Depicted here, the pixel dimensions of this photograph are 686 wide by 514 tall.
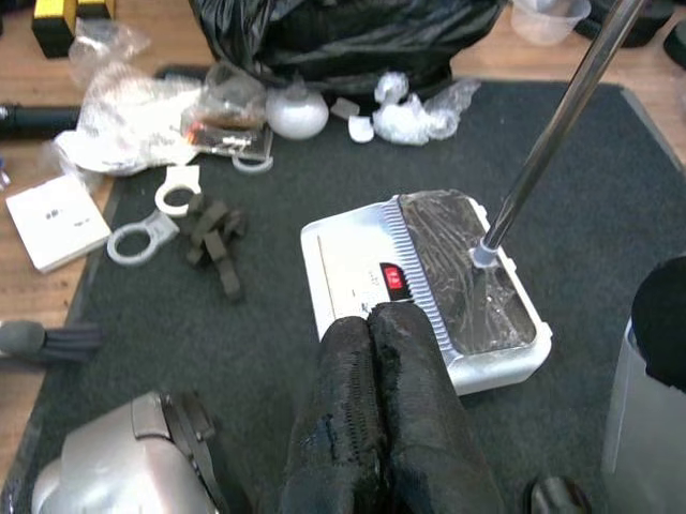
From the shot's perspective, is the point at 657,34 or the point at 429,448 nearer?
the point at 429,448

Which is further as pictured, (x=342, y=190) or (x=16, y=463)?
(x=342, y=190)

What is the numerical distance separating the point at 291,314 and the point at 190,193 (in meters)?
0.237

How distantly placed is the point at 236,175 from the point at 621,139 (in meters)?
0.661

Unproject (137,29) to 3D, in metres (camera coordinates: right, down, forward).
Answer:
(-0.414, -0.447, 0.842)

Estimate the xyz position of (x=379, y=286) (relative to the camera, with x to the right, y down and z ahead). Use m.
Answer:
(0.039, 0.036, 0.544)

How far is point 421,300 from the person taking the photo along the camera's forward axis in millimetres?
485

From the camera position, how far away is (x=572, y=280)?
59.0 centimetres

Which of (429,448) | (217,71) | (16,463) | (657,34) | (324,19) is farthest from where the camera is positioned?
(657,34)

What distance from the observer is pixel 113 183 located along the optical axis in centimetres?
61.5

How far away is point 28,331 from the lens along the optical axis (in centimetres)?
39.3

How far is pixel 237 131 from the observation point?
65.9 centimetres

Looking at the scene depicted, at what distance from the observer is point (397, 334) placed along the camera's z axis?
8.0cm

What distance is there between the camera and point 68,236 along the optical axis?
21.65 inches

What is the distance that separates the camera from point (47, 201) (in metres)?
0.578

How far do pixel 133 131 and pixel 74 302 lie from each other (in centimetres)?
26.3

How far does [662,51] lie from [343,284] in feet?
3.052

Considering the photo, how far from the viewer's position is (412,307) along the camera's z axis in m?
0.098

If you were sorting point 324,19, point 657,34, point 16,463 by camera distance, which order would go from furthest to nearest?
1. point 657,34
2. point 324,19
3. point 16,463

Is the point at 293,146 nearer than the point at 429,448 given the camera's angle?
No

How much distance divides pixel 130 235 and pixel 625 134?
0.828 m

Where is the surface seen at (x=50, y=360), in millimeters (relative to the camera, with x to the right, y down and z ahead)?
(-312, 107, 450)

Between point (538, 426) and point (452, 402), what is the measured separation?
0.495 m
